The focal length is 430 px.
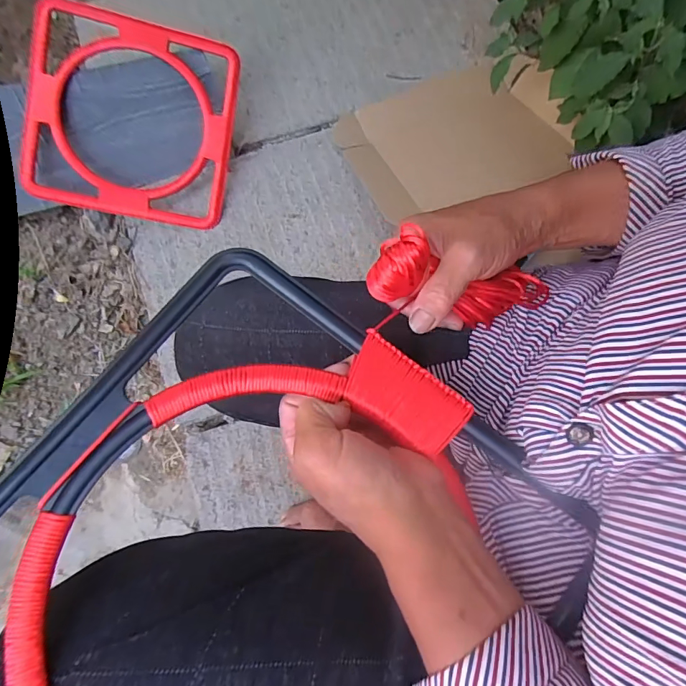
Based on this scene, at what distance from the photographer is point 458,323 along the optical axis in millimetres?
318

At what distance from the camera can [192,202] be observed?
82.9 centimetres

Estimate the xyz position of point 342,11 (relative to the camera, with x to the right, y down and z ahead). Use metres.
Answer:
(0.000, -0.693, 0.901)

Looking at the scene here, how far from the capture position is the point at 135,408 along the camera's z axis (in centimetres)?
27.2

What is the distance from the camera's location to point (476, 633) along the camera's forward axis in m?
0.215

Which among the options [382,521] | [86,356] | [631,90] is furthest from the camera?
[86,356]

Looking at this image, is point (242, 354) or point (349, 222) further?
point (349, 222)

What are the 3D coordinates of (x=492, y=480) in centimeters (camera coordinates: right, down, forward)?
(10.6, 9.7, 30.3)

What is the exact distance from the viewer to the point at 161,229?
31.66 inches

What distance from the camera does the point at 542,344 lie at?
0.323 meters

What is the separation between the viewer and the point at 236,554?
320mm

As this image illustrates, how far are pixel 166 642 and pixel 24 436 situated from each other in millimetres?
741

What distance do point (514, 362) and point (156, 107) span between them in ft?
2.642

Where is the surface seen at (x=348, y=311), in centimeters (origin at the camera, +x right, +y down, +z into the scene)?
(0.5, -2.7, 36.8)

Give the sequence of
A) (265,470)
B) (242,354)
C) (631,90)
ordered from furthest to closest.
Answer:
1. (265,470)
2. (631,90)
3. (242,354)

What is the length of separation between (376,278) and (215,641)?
24.3 cm

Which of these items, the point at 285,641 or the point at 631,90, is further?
the point at 631,90

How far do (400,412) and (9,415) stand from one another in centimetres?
83.3

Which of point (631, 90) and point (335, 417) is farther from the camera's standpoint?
point (631, 90)

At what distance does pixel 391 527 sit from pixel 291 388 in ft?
0.353

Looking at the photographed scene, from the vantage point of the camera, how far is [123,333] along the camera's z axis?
2.677 feet

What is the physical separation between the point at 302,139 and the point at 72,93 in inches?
15.86

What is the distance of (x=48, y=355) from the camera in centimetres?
79.2
